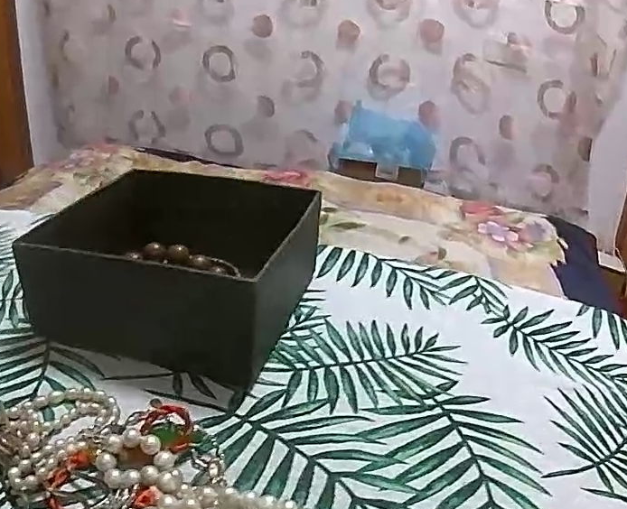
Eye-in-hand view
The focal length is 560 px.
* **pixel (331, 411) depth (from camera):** 245 mm.
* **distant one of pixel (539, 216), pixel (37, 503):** Pixel (539, 216).
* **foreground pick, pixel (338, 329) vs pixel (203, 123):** Pixel (338, 329).
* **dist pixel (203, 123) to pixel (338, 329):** 2023 mm.
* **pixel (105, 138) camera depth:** 2270 mm.
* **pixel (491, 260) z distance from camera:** 1187 mm.
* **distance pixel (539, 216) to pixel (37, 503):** 1470 mm.
